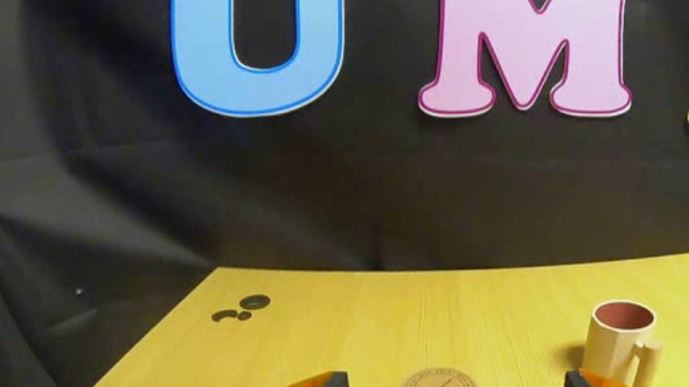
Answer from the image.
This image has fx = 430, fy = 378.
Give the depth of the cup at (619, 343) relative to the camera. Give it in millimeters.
344 mm
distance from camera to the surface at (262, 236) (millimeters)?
777 mm
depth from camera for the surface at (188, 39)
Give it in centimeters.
61.3 cm
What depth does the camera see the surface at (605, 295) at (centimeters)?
57.6 cm
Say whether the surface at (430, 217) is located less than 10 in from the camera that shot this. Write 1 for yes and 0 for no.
0
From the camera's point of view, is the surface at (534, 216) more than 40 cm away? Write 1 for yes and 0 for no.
1
